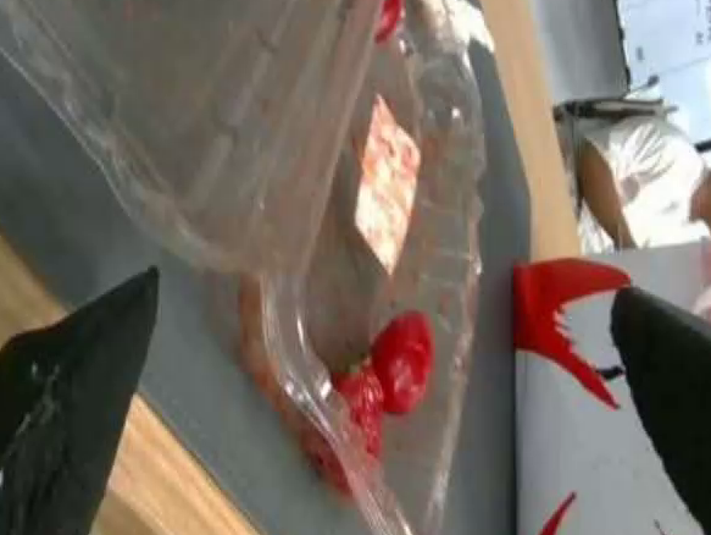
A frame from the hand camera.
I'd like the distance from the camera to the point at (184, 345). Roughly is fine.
15 centimetres or so.
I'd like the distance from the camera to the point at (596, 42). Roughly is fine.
307 centimetres or so.
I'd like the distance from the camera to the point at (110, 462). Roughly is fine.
10 centimetres or so.
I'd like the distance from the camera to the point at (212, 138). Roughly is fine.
16 centimetres or so.
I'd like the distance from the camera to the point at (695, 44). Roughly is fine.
285 centimetres or so.
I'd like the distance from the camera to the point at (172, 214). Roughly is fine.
14 centimetres or so.
